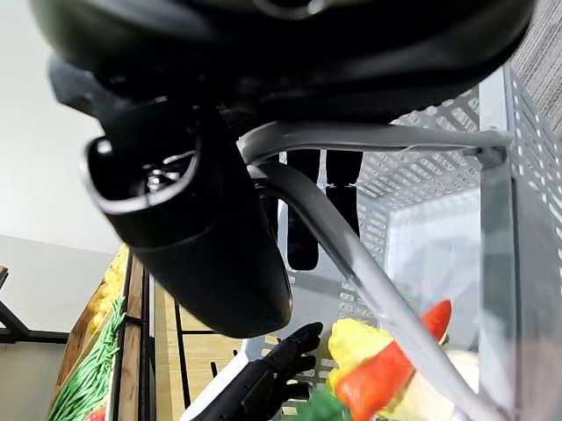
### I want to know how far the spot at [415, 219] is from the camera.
About 42 cm.

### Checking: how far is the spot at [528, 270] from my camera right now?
The spot at [528, 270] sits about 17 cm away.

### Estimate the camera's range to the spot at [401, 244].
Approximately 43 cm.

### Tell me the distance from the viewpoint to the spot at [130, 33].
Approximately 4 cm.

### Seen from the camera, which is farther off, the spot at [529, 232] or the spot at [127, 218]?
It would be the spot at [529, 232].

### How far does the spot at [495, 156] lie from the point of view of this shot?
It's about 17 cm away.

